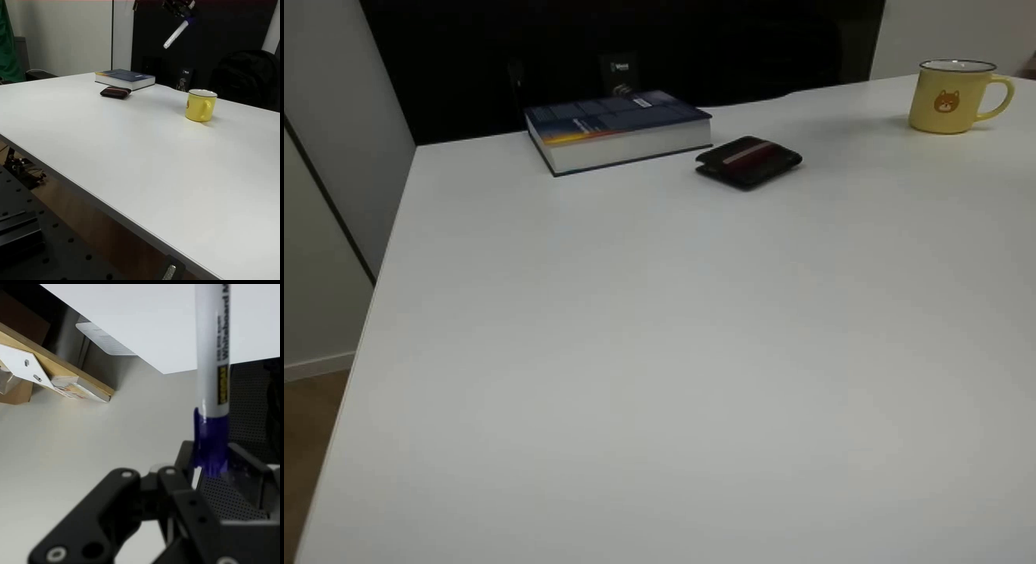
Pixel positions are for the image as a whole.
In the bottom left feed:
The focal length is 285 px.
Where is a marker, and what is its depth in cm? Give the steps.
Position in the image: (212, 362)
Opposite edges: (197, 379), (229, 380)
Size in the image = √((229 - 197)² + (380 - 379)²) = 32 px
Physical size ≈ 1.6 cm
Depth = focal length × physical size / size in the image = 285 × 1.6 / 32 = 14.2 cm
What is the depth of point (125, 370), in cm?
144.0
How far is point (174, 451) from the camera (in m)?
1.053
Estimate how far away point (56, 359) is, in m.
1.185
